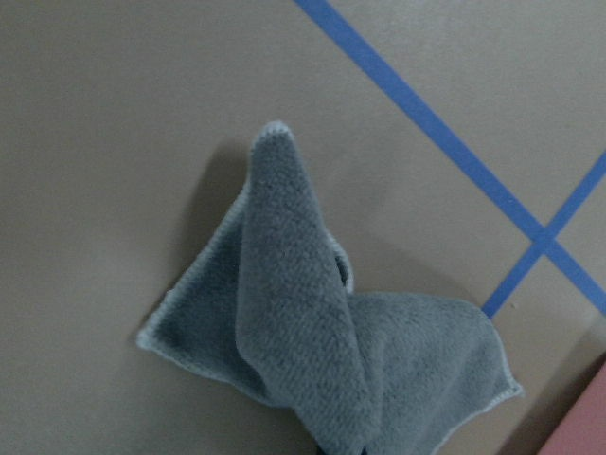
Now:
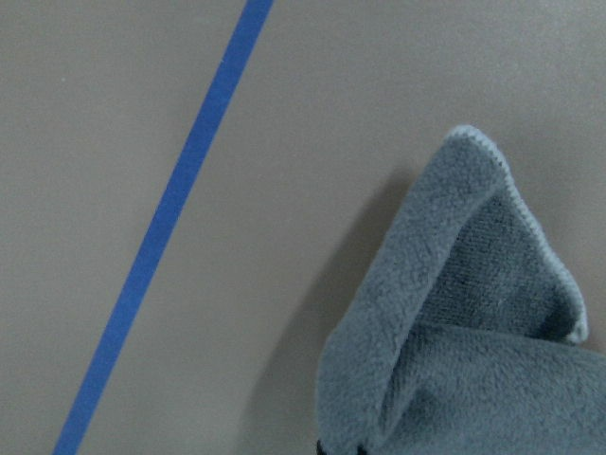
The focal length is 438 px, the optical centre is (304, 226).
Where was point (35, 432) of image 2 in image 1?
out of view
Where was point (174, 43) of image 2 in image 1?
out of view
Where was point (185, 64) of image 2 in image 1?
out of view
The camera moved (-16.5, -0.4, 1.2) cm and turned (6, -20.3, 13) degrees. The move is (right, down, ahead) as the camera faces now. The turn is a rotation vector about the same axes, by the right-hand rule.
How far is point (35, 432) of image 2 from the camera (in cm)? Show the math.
Match in image 1: out of view, so can't triangulate
Estimated depth ≈ 19.7 cm
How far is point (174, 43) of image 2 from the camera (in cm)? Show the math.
Match in image 1: out of view, so can't triangulate
Estimated depth ≈ 18.0 cm
